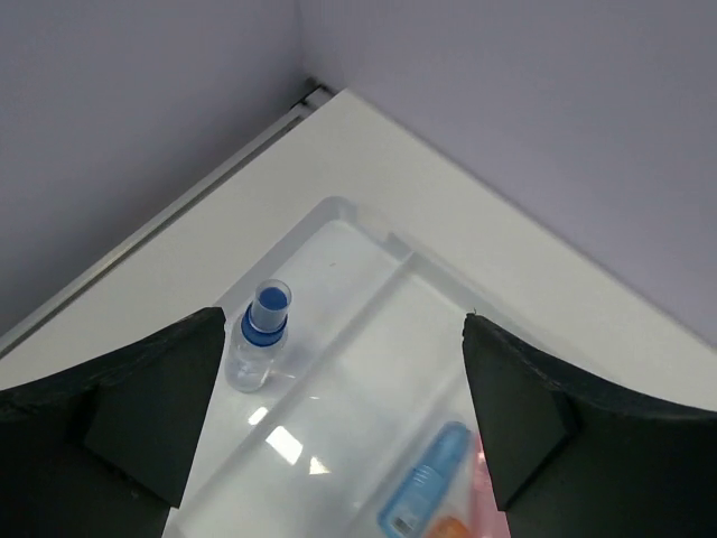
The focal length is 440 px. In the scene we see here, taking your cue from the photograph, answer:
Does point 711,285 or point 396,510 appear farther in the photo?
point 711,285

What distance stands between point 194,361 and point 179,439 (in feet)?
0.069

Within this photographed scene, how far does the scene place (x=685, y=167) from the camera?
0.255 m

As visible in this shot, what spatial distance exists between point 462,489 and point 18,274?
370 millimetres

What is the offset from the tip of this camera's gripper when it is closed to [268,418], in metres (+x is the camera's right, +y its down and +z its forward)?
(-0.056, 0.083, 0.152)

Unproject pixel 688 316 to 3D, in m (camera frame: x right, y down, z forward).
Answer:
(0.251, 0.033, 0.332)

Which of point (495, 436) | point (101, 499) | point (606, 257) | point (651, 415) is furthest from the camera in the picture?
point (606, 257)

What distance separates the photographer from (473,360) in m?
0.135

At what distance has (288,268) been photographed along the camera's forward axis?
0.351m

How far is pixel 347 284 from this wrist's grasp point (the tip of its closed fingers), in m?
0.197

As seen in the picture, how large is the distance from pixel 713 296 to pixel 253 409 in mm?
330

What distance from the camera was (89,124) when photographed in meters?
0.315

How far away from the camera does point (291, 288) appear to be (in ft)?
1.128

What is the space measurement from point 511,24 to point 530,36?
14mm

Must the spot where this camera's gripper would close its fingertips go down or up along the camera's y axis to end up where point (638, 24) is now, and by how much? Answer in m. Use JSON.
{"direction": "up", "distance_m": 0.144}

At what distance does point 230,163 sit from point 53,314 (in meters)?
0.195

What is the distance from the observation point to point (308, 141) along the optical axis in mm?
407

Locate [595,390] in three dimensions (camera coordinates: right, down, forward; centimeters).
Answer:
(4.4, 2.2, 8.1)

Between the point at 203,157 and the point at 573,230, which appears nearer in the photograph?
the point at 573,230

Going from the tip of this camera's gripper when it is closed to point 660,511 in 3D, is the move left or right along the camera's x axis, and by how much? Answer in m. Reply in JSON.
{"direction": "right", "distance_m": 0.045}

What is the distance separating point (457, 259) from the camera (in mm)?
360

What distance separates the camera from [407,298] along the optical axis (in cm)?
34.2

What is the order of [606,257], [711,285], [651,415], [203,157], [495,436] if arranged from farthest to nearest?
[203,157], [606,257], [711,285], [495,436], [651,415]

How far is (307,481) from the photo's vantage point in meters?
0.287

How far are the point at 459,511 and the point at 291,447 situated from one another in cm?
11.6

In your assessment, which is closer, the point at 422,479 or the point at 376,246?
the point at 422,479

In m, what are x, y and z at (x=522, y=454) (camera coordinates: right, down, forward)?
(0.035, 0.039, 0.094)
